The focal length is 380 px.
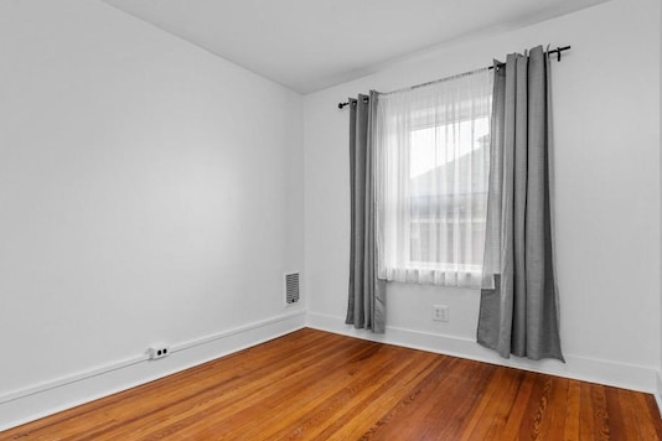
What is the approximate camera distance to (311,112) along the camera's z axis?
157 inches

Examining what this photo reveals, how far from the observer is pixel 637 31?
97.6 inches

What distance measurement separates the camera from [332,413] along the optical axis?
205 cm

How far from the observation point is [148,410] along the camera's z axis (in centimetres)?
205

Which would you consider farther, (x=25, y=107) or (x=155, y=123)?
(x=155, y=123)

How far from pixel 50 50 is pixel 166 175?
96 centimetres

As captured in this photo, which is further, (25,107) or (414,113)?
(414,113)

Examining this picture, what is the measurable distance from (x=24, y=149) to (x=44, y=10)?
800mm

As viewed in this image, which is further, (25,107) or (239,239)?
(239,239)

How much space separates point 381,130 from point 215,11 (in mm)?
1640

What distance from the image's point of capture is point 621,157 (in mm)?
2487

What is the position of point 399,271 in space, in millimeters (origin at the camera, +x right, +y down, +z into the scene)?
(599, 457, 3324)

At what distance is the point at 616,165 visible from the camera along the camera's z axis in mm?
2501

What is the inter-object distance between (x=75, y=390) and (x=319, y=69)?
3067mm

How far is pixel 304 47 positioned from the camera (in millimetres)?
3043

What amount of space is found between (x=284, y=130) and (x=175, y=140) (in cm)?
129

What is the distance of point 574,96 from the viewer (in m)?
2.64

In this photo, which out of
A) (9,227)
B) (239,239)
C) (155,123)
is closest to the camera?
(9,227)

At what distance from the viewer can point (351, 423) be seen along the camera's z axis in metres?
1.94

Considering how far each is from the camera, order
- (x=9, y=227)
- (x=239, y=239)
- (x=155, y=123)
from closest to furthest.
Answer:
(x=9, y=227), (x=155, y=123), (x=239, y=239)

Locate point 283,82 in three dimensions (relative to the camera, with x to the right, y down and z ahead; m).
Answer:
(-0.47, -1.35, 3.72)

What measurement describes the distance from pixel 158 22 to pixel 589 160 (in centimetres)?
306

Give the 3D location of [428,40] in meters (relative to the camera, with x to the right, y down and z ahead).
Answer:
(0.74, -1.38, 2.99)
